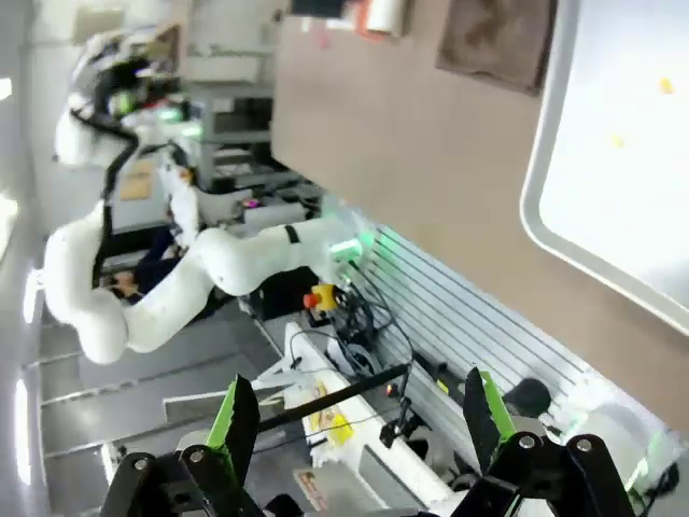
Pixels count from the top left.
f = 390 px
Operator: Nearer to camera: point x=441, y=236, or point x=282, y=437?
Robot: point x=441, y=236
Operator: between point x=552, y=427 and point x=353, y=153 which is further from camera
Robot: point x=353, y=153
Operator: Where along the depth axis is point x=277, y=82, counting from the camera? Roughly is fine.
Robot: 936 mm
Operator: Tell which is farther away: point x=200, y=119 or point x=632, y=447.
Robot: point x=200, y=119
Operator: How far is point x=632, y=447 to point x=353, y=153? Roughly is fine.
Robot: 708 mm
